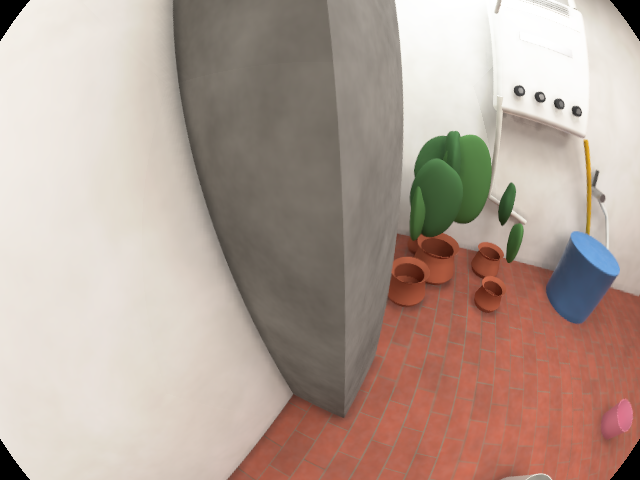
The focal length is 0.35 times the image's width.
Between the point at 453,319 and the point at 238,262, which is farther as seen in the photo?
the point at 453,319

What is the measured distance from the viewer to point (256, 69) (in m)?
0.199

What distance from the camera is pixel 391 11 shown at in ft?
0.927

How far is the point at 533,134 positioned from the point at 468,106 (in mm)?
551

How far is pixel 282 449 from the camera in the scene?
69.5cm

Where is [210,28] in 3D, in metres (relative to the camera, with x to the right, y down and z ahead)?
(-0.147, -0.284, 0.184)

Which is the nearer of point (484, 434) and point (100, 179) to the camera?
point (100, 179)

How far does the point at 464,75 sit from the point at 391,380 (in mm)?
1972

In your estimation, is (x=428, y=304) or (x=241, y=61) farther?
(x=428, y=304)

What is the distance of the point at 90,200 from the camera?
0.196m

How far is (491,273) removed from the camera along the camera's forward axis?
1.367 m

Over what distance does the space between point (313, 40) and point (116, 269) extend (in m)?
0.399

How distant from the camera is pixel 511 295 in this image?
1234 millimetres

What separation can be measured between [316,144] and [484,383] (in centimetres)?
135.2

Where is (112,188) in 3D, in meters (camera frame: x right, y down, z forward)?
(-0.299, -0.074, 0.225)

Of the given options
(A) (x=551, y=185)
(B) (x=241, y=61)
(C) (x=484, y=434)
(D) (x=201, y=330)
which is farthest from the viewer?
(A) (x=551, y=185)

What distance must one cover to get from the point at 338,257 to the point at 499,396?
127.3 centimetres

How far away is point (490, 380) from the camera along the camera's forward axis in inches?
31.66

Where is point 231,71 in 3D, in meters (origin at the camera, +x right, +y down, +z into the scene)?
(-0.110, -0.210, 0.213)

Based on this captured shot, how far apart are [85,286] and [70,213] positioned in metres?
0.109

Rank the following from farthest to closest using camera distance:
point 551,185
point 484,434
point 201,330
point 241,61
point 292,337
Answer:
1. point 551,185
2. point 484,434
3. point 292,337
4. point 201,330
5. point 241,61

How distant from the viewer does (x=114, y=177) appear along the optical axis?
22.3cm

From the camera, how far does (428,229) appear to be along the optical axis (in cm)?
103.6
